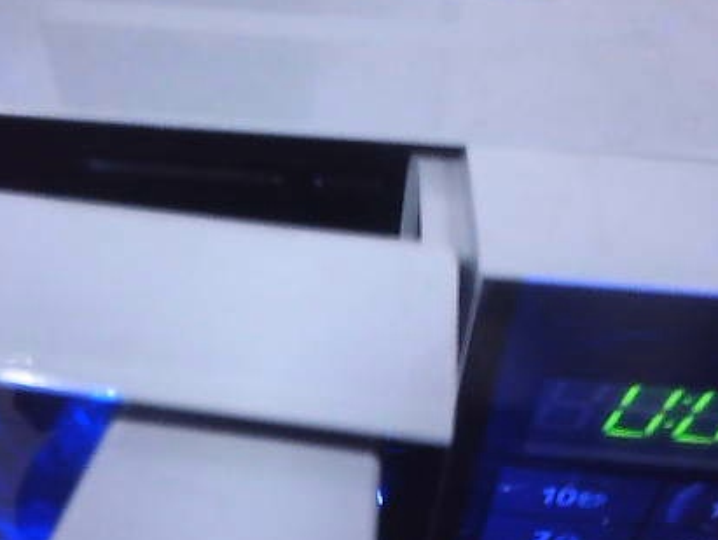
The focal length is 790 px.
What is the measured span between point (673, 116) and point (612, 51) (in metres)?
0.024

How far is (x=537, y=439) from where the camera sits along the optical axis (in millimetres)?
130

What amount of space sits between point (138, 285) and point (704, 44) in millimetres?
122

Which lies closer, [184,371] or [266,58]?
[184,371]

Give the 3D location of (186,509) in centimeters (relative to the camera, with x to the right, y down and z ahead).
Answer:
(-1.9, 2.6, 8.7)

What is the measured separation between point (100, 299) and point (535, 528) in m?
0.089

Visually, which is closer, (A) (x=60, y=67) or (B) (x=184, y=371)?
(B) (x=184, y=371)

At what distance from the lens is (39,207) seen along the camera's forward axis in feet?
0.379

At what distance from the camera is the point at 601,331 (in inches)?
4.51

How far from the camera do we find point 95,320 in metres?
0.101

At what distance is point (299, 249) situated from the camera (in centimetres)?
11.3

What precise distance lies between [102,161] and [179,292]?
4.1cm

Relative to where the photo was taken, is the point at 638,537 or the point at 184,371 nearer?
the point at 184,371

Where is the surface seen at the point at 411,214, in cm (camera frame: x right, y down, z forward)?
(0.9, -0.9, 12.9)

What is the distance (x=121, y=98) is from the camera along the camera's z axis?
0.439ft

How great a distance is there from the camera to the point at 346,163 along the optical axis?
0.434 ft

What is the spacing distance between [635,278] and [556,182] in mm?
21

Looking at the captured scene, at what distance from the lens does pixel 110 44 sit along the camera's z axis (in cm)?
14.7

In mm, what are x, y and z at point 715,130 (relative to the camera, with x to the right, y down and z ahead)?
(60, -24, 137)

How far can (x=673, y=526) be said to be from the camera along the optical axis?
0.476 ft

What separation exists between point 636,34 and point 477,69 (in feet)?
0.126
